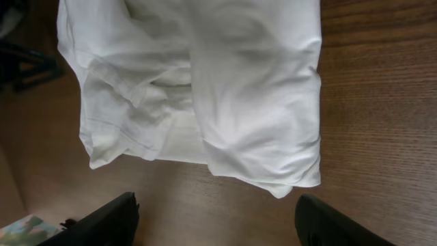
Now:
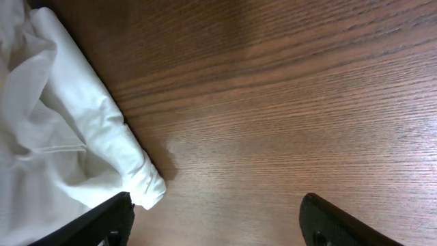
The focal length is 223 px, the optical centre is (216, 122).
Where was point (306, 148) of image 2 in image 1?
[428, 122]
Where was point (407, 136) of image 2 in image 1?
out of view
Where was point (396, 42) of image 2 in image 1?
out of view
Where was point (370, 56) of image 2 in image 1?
out of view
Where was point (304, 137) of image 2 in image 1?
[431, 108]
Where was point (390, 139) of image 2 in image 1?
out of view
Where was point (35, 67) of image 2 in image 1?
out of view
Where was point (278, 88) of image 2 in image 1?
[417, 46]
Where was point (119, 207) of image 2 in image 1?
on the gripper
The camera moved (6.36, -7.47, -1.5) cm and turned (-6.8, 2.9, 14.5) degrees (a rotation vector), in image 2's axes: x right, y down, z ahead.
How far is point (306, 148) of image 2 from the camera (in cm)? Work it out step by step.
In image 1: (428, 122)
Lens distortion: small
Without the rotation = (428, 122) rotated by (6.8, -2.9, -14.5) degrees = (402, 46)
Parallax in y = 46 - 148 = -102 px
Pixels from centre = 46 - 122 = -76 px
Depth = (focal length · move down - pixels from centre · move ahead) / parallax = (223 · (-7.47) - (-76) · (-1.5)) / (-102) = (-1665.81 - 114) / (-102) = -1779.81 / (-102) = 17.4 cm
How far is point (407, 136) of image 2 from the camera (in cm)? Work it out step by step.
In image 1: out of view, so can't triangulate
Depth by eye ≈ 14.0 cm
